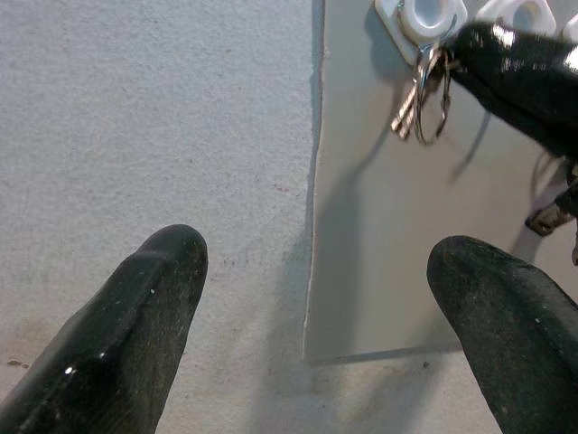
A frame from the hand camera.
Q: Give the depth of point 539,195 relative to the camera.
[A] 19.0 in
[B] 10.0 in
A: B
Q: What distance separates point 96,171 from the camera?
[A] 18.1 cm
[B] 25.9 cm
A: A
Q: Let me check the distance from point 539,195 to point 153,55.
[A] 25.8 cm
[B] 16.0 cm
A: A
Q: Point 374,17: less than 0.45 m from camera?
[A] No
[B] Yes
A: B
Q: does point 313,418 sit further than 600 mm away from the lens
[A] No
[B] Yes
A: A
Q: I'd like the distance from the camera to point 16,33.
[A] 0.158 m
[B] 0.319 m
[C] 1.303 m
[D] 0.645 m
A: A
